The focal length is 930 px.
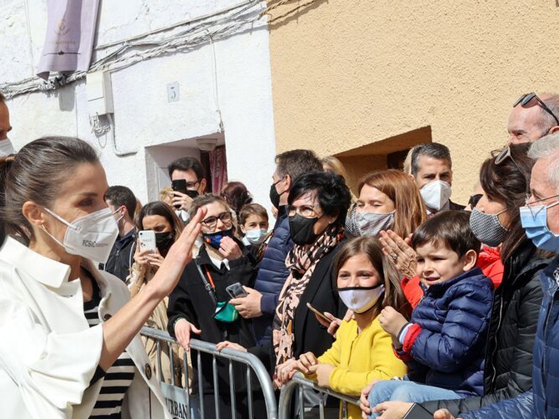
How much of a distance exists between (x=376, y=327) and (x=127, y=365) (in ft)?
4.93

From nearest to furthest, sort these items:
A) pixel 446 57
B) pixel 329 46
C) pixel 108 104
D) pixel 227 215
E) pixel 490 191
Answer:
1. pixel 490 191
2. pixel 227 215
3. pixel 446 57
4. pixel 329 46
5. pixel 108 104

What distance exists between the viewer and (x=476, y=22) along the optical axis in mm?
7263

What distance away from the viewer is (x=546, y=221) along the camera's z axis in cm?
290

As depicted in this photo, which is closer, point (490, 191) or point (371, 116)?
point (490, 191)

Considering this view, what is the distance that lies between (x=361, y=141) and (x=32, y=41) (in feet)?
19.9

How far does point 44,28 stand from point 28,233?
1018 cm

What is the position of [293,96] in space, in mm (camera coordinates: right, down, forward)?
(144, -1147, 9460)

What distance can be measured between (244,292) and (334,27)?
14.0ft

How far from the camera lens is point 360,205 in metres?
4.90

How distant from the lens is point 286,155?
617cm

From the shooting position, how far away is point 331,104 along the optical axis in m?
9.01

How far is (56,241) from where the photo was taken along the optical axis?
2883 mm

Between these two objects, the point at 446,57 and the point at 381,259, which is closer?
the point at 381,259

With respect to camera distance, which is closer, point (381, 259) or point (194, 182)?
point (381, 259)

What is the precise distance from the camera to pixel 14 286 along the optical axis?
268 centimetres

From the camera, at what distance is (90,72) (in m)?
12.0

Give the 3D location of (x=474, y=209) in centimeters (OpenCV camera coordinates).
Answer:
(81, 0, 387)

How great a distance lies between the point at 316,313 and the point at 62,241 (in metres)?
1.92

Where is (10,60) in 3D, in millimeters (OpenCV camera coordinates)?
(-3783, -2097, 13274)

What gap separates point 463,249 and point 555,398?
1.12 metres

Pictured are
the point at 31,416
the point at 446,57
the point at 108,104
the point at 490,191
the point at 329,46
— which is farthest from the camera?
the point at 108,104

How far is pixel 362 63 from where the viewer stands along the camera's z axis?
8.59 metres
